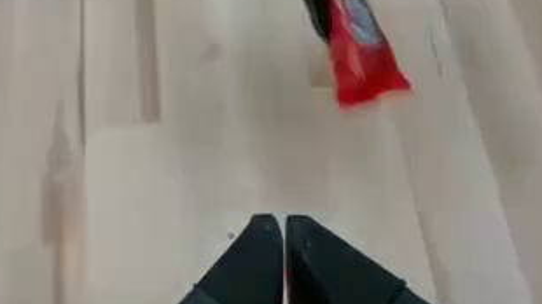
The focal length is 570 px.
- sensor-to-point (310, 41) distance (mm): 344
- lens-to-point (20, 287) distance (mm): 278
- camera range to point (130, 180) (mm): 303
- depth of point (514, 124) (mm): 329
